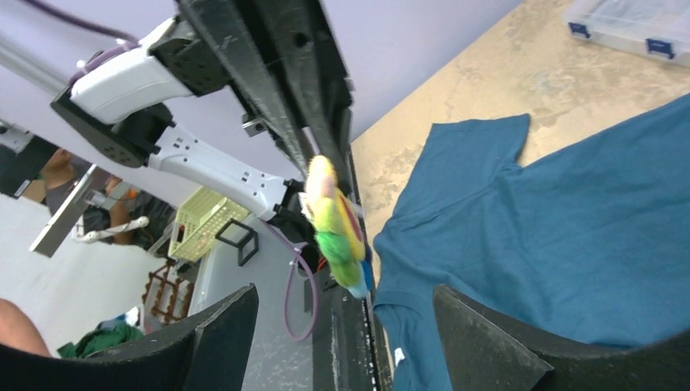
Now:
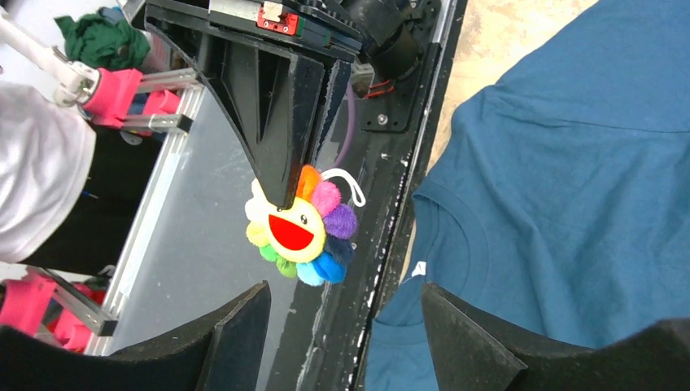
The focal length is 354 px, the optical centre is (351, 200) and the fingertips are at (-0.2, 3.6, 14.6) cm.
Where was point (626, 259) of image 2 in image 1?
[507, 258]
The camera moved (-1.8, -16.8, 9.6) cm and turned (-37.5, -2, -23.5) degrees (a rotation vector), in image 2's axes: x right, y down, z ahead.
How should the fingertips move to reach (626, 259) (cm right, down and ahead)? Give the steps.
Match in image 1: (507, 258)
Lens distortion: small
Corrected for the turn = (507, 258) rotated by (37.5, 2, 23.5) degrees = (542, 87)
Shift in y = 87 - 259 = -172 px
Pixels from centre = 87 - 200 = -113 px
Depth = (focal length * move down - pixels from centre * move ahead) / shift = (354 * (-16.8) - (-113) * 9.6) / (-172) = (-5947.2 - (-1084.8)) / (-172) = -4862.4 / (-172) = 28.3 cm
Right of the camera: about 22.3 cm
Down from the camera: about 4.8 cm
Offset = (right, down, depth) - fingertips = (22.3, 4.8, 28.3) - (-0.2, 3.6, 14.6) = (22.5, 1.2, 13.7) cm
Would closing now pinch that exact spot? no
